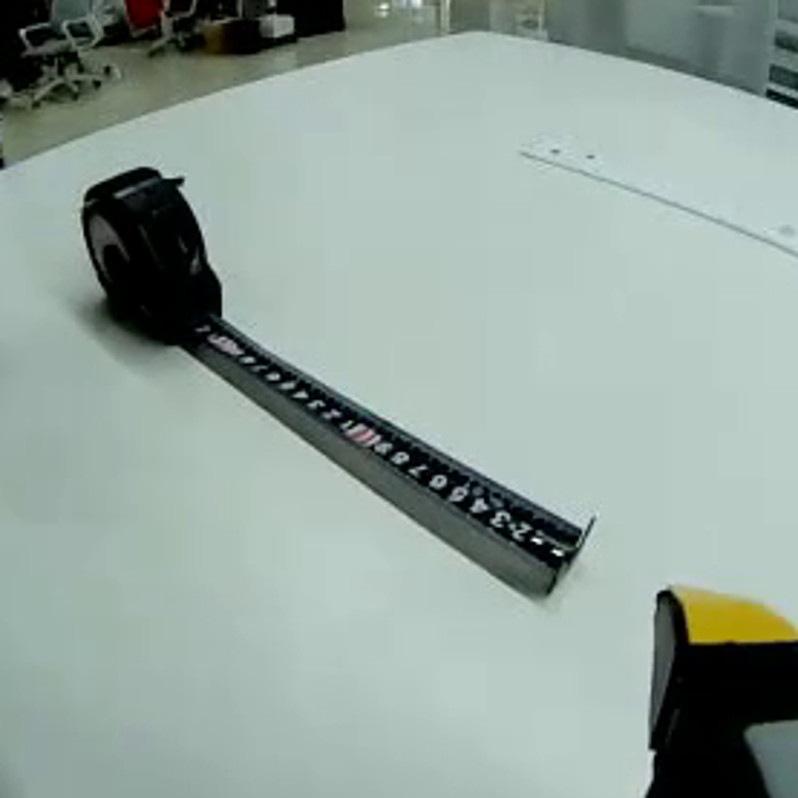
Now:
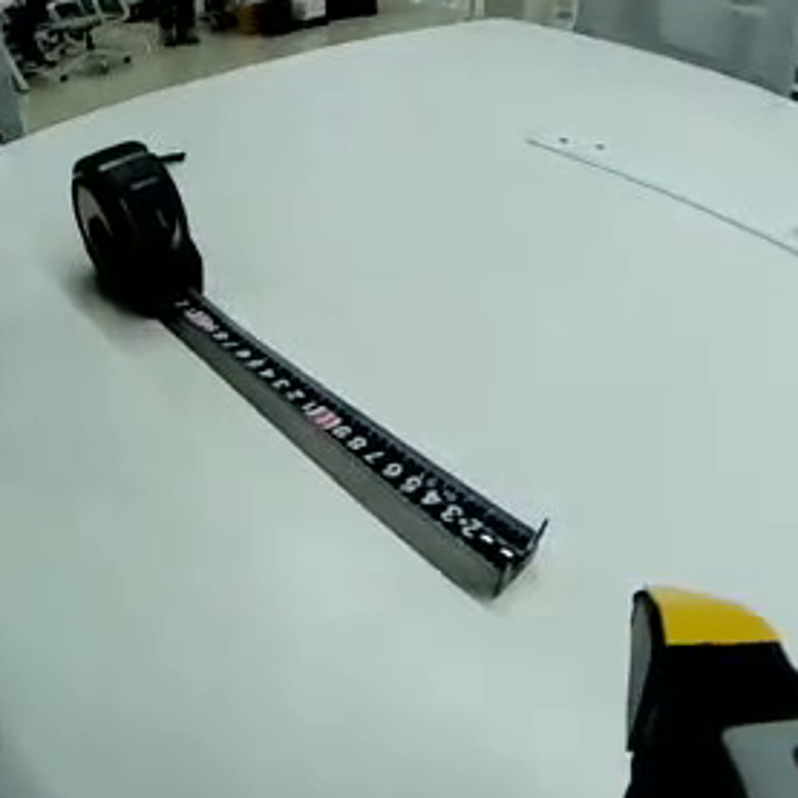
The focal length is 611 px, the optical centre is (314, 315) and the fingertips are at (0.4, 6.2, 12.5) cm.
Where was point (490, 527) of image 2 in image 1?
[539, 529]
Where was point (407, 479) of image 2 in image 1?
[453, 490]
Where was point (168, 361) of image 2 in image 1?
[187, 383]
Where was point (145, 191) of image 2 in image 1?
[163, 217]
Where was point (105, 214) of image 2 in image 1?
[122, 241]
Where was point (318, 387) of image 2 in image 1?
[354, 406]
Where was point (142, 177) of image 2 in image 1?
[160, 203]
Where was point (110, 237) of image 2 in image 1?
[128, 264]
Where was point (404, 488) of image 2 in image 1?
[452, 498]
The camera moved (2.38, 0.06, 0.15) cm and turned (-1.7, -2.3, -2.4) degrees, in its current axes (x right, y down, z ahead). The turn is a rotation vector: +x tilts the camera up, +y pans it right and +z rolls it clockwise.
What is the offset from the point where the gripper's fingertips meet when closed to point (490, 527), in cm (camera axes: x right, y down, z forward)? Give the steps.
Same point in image 1: (539, 529)
Lens distortion: too large to triangulate
Depth: about 19.8 cm
Right of the camera: about 6.1 cm
Down from the camera: about 7.4 cm
From the fingertips = (right, down, depth) - fingertips = (6.1, 7.4, 19.8) - (0.4, 6.2, 12.5) = (5.7, 1.2, 7.3) cm
Is that point where the fingertips would close? no
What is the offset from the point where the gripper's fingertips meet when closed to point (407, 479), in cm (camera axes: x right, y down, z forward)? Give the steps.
Same point in image 1: (453, 490)
Lens distortion: small
Corrected for the turn = (453, 490) rotated by (1.7, 2.3, 2.4) degrees = (471, 478)
Parallax in x = 471 - 407 = 64 px
Pixels from centre = 471 - 314 = 157 px
Depth = (focal length * move right - pixels from centre * move ahead) / parallax = (611 * 2.38 - 157 * 0.15) / 64 = (1454.18 - 23.55) / 64 = 1430.63 / 64 = 22.4 cm
Right of the camera: about 3.5 cm
Down from the camera: about 6.2 cm
From the fingertips = (right, down, depth) - fingertips = (3.5, 6.2, 22.4) - (0.4, 6.2, 12.5) = (3.1, 0.0, 9.9) cm
Is that point where the fingertips would close? no
